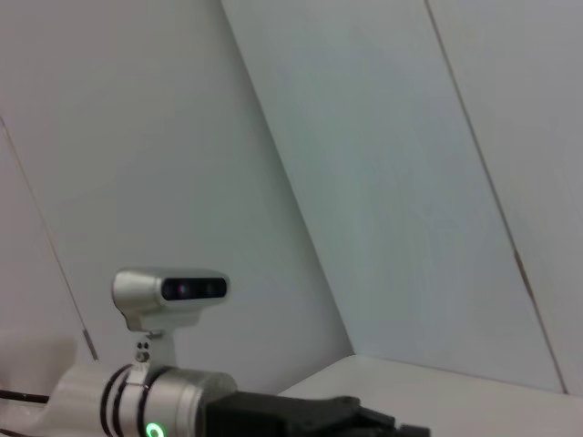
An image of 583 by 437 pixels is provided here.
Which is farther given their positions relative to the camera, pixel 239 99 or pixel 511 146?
pixel 239 99

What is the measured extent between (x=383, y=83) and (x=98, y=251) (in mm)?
447

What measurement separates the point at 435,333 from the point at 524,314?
146 millimetres

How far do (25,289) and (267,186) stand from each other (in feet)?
1.227

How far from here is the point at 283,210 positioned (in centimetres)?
89.4

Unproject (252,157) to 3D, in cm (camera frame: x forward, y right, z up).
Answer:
(87.8, -7.1, 10.0)

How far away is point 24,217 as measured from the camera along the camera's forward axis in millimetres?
740

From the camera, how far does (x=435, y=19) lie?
59.3 cm

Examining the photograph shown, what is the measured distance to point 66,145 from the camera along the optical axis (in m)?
0.765

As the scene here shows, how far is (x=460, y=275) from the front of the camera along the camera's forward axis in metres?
0.683

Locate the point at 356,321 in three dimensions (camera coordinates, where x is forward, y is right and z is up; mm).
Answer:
(873, 93, -161)

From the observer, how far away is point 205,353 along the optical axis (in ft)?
2.699

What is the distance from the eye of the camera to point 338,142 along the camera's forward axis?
76.5 cm

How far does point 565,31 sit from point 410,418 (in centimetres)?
45.2

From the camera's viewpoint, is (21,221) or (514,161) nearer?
(514,161)

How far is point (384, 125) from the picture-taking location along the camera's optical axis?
2.285 ft

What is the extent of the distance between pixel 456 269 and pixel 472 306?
5.0 centimetres

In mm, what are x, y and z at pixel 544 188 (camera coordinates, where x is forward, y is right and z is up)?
(560, 248, 32)

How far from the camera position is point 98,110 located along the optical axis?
78.5 centimetres

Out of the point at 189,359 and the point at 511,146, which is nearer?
the point at 511,146

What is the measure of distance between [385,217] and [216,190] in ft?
0.885
